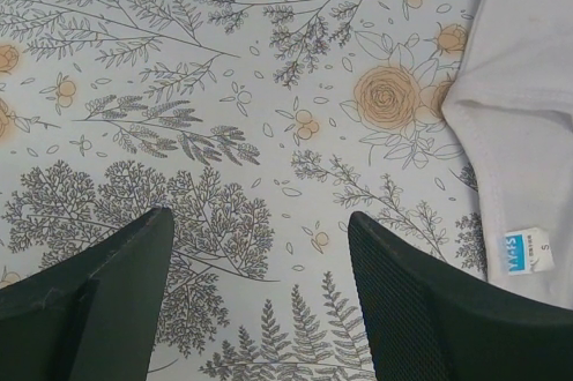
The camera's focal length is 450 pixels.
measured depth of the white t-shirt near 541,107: 0.270 meters.
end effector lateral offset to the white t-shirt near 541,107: 0.169 meters right.
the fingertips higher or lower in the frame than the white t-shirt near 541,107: Lower.
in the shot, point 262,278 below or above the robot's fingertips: Below.
